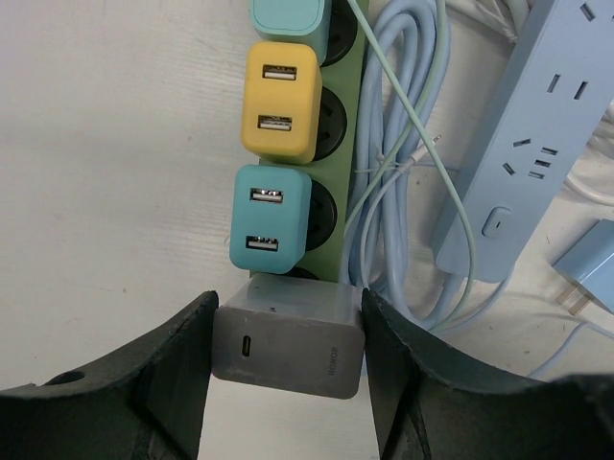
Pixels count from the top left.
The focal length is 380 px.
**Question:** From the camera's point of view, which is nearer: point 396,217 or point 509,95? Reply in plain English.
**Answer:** Point 509,95 is nearer.

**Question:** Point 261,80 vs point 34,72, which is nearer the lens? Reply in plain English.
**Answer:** That would be point 261,80.

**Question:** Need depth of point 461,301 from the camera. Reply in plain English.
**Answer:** It's roughly 22.7 cm from the lens.

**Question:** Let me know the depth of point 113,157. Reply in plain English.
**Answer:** Looks like 22.5 cm.

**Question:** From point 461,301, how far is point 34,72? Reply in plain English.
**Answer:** I'd say 28.6 cm.

